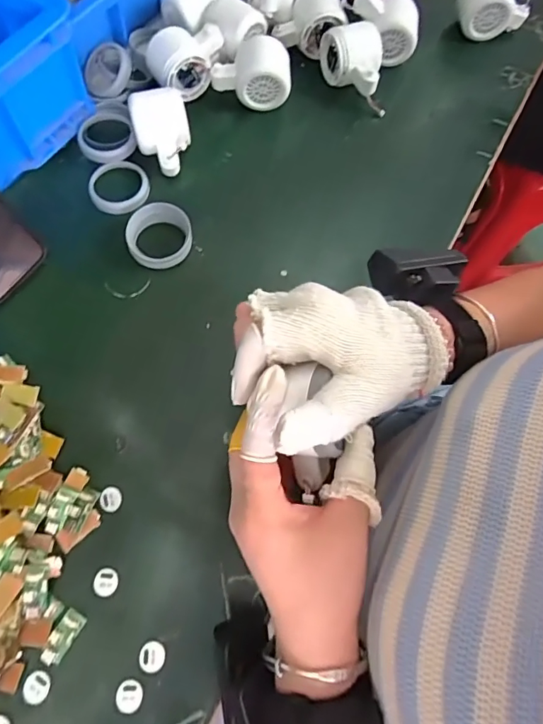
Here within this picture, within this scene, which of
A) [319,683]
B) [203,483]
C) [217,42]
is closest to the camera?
[319,683]

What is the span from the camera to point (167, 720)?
0.334 meters

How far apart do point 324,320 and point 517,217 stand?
0.987 metres

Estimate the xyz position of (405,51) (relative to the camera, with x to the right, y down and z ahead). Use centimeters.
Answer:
(15.8, -36.7, 52.9)

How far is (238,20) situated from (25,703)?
0.631 m

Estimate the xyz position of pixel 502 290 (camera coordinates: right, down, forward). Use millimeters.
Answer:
(178, -57, 368)

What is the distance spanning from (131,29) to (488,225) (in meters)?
0.877

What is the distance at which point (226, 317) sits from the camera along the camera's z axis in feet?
1.434

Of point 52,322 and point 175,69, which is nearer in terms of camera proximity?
point 52,322

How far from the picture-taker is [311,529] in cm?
26.8

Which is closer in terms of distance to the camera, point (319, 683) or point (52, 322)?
point (319, 683)

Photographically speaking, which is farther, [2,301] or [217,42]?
[217,42]

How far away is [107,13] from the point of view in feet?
1.551

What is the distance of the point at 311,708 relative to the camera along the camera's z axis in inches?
10.52

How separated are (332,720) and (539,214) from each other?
108.9 cm

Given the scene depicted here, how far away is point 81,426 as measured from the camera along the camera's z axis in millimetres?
386

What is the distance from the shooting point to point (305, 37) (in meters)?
0.518

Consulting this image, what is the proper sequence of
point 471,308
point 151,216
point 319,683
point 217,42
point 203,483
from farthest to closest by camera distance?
point 217,42, point 151,216, point 203,483, point 471,308, point 319,683

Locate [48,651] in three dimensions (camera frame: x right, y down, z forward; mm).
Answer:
(-151, 193, 341)

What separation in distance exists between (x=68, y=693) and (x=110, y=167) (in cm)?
43.4

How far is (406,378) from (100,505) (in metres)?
0.244

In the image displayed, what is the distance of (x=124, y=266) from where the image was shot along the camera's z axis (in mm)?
438

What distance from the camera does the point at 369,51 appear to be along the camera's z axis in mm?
522
